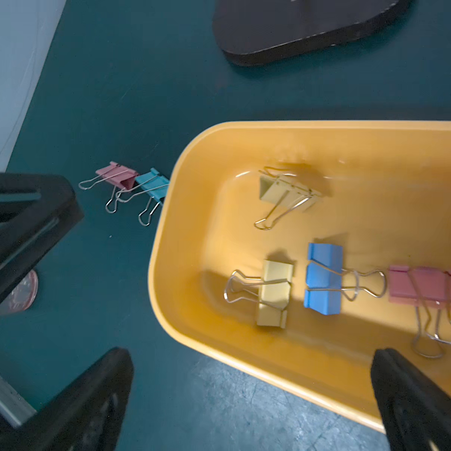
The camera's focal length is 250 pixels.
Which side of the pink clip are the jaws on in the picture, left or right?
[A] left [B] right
A
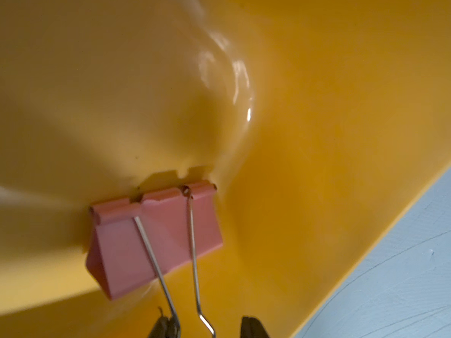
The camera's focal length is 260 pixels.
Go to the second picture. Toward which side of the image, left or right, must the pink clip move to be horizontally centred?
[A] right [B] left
A
